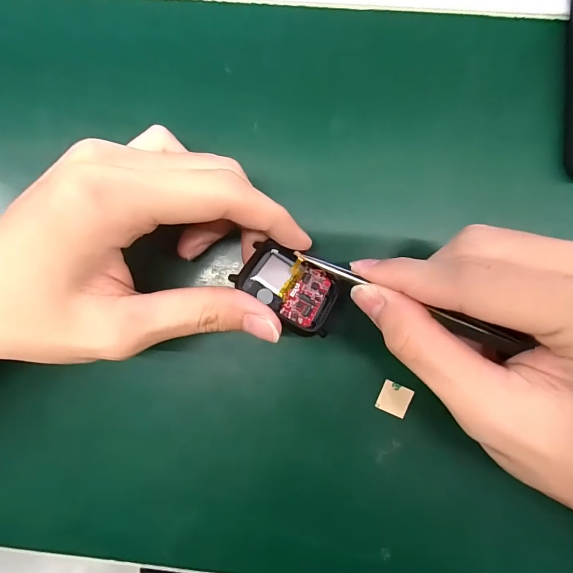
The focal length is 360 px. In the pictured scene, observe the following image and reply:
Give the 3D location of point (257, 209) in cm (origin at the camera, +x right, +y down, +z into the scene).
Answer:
(-1.2, -3.1, 14.4)

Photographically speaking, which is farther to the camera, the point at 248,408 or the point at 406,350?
the point at 248,408

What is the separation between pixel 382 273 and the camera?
150 millimetres

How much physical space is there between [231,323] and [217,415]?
0.069 metres

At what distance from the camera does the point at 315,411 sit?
0.183m

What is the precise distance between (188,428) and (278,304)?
91mm

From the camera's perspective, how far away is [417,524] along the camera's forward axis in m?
0.182

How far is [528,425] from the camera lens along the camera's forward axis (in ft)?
0.395

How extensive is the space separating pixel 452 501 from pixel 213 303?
158mm

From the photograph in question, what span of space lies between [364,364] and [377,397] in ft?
0.059

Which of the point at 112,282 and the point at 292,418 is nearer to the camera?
the point at 112,282

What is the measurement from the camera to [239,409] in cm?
18.8

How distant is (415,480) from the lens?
0.182m

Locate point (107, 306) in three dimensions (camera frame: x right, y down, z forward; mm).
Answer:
(-68, 8, 135)

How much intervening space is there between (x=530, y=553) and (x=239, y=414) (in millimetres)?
160

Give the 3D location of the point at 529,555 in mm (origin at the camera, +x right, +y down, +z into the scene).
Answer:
(120, 133, 176)

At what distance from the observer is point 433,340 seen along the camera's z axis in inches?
5.24

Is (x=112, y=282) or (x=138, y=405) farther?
(x=138, y=405)

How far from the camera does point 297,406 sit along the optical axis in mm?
184

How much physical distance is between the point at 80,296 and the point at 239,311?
0.059 meters

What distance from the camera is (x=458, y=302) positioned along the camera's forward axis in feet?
0.411
